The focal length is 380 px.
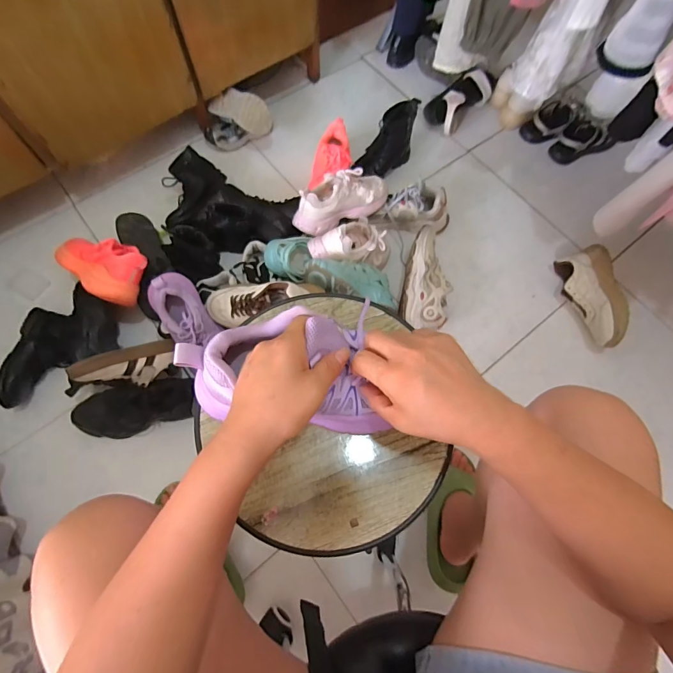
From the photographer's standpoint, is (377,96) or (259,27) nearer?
(259,27)

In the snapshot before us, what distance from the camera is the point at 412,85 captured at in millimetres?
1135

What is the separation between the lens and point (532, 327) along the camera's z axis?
90.0 centimetres

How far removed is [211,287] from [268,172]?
1.288 ft

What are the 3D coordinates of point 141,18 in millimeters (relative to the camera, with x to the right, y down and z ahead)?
(-385, -626, 744)

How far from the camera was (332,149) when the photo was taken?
0.933 meters

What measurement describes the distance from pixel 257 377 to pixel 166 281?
0.508 metres

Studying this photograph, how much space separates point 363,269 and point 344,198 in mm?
173

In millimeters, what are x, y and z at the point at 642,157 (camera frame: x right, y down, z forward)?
(589, -344, 726)

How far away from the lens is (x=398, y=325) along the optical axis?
0.450 meters

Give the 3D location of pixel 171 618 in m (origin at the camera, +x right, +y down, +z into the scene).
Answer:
(-0.108, 0.185, 0.248)

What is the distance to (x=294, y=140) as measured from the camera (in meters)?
1.056

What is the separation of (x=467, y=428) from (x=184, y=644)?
24.6 centimetres

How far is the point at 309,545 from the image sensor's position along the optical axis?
37.0cm

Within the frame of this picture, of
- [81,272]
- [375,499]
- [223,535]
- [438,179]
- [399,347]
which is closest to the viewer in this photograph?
[223,535]

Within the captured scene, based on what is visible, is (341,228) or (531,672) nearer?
(531,672)

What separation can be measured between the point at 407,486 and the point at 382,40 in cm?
133.3

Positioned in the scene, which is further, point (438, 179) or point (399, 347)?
point (438, 179)

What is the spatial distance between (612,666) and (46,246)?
1.194 meters

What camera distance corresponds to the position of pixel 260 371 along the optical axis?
30.2 cm

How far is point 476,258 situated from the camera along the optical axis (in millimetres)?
961

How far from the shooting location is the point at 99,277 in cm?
72.1

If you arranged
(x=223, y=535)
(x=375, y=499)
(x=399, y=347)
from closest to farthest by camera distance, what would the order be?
(x=223, y=535), (x=399, y=347), (x=375, y=499)
